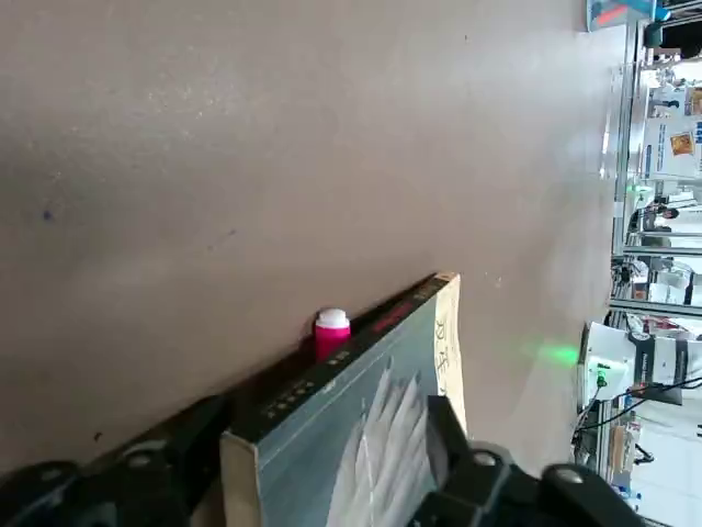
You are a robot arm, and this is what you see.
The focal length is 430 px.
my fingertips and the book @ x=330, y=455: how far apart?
Roughly 0.016 meters
